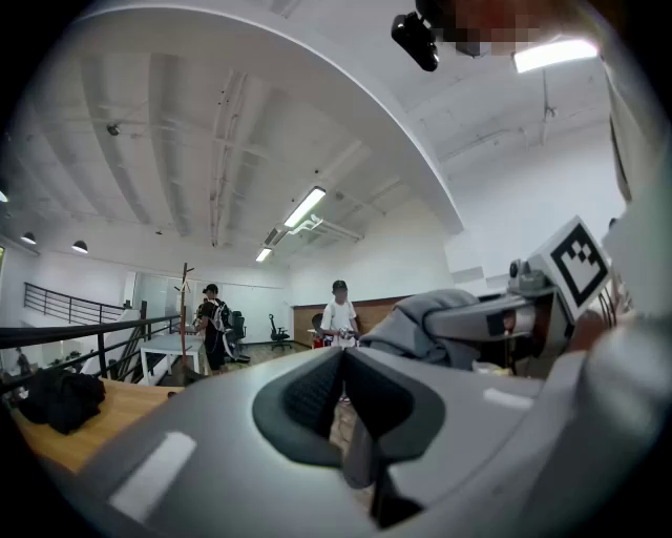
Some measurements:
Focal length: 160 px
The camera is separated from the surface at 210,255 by 4699 mm.
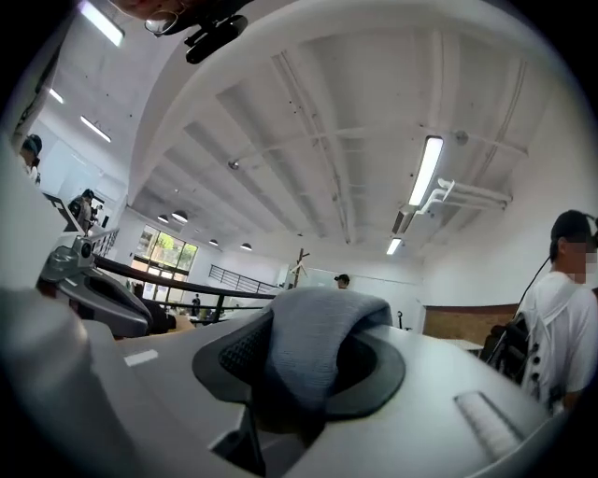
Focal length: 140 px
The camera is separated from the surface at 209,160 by 3111 mm.
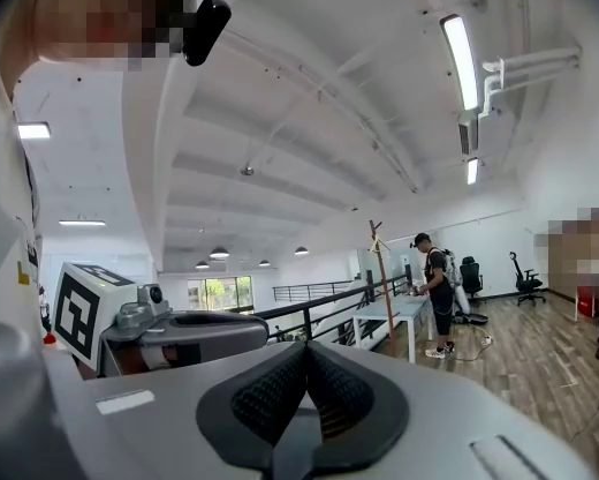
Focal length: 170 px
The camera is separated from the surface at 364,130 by 2535 mm.
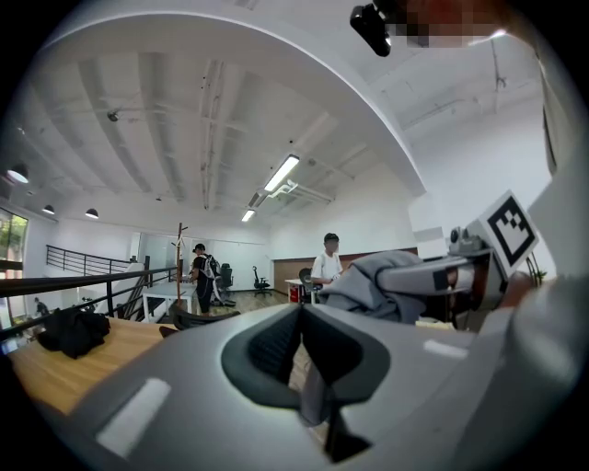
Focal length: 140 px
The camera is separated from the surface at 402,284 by 117 mm.
